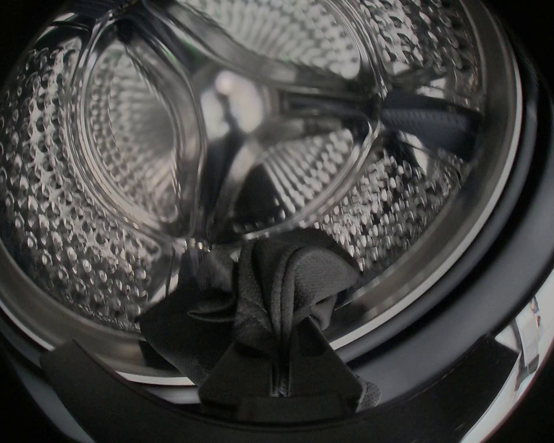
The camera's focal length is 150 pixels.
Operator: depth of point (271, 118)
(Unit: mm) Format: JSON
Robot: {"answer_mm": 164}
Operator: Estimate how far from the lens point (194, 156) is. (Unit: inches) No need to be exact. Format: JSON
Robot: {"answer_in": 6}
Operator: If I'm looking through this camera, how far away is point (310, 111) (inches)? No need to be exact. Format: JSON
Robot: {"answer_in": 7}
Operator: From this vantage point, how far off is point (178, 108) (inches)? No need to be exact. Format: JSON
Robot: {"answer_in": 5}
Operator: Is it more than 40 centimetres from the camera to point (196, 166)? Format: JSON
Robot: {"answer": false}
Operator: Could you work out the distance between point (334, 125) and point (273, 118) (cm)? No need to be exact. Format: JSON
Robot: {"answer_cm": 11}
